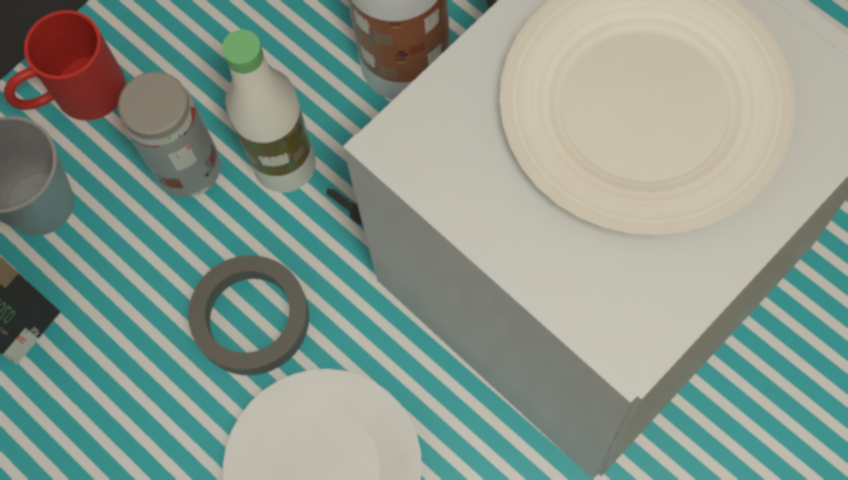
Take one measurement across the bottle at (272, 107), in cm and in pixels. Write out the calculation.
Real span: about 5.7 cm
Edge pixels: (232, 121), (297, 99)
Span in pixels = sqrt((297 - 232)^2 + (121 - 99)^2) = 69 px
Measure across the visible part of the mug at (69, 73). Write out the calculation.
Real span: about 8.8 cm
Edge pixels: (58, 105), (90, 19)
Span in pixels = sqrt((90 - 58)^2 + (105 - 19)^2) = 92 px
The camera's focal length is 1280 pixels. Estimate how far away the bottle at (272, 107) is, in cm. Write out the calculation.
Depth = focal length * real span / span in pixels = 1280 * 5.7 / 69 = 105.7 cm
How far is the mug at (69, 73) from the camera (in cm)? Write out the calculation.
Depth = focal length * real span / span in pixels = 1280 * 8.8 / 92 = 122.4 cm
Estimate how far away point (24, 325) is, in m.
1.132
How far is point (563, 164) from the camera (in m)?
0.868
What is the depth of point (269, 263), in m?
1.160
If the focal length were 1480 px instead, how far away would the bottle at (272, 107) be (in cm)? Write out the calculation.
Depth = focal length * real span / span in pixels = 1480 * 5.7 / 69 = 122.3 cm
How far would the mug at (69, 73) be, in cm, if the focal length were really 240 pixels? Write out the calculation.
Depth = focal length * real span / span in pixels = 240 * 8.8 / 92 = 23.0 cm
